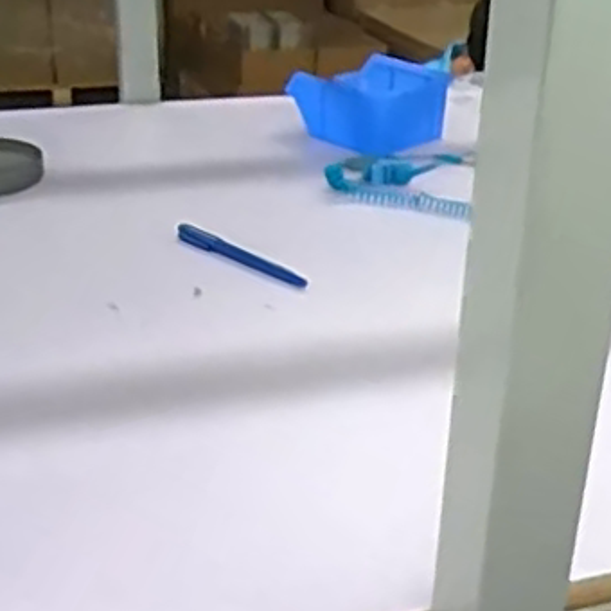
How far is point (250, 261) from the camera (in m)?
0.827
